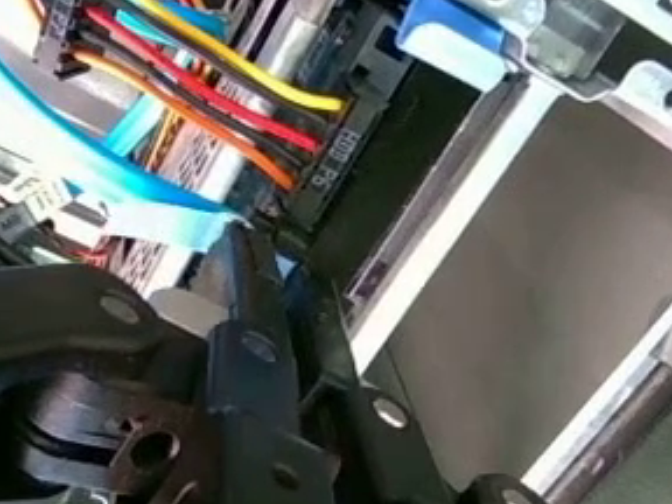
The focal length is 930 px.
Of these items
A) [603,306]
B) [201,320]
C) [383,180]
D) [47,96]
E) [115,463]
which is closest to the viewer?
[115,463]

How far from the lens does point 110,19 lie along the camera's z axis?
15.0 cm

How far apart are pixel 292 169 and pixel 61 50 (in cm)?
4.5

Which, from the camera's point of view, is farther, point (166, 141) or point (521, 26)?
point (166, 141)

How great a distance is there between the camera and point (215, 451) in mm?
92

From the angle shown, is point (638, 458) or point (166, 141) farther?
point (166, 141)

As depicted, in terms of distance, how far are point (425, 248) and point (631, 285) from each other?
2.27 inches

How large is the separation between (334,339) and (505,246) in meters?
0.139

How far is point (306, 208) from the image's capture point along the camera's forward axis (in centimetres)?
16.4

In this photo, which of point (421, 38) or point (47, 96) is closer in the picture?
point (421, 38)

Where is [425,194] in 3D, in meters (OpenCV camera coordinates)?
(0.015, -0.010, 0.169)

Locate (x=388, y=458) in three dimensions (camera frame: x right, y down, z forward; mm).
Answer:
(6, 26, 115)

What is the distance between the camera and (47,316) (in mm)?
99

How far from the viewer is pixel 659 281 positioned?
0.635ft

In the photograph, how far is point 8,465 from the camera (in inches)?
4.02

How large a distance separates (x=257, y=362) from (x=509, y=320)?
14.4cm

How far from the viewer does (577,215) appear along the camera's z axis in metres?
0.243

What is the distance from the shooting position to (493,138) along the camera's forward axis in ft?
0.537

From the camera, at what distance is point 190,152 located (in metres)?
0.201

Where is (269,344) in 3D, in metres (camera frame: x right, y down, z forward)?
(-0.009, 0.012, 0.122)

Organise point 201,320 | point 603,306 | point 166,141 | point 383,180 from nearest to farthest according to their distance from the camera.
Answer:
1. point 201,320
2. point 383,180
3. point 603,306
4. point 166,141

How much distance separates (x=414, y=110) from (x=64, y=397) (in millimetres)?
85
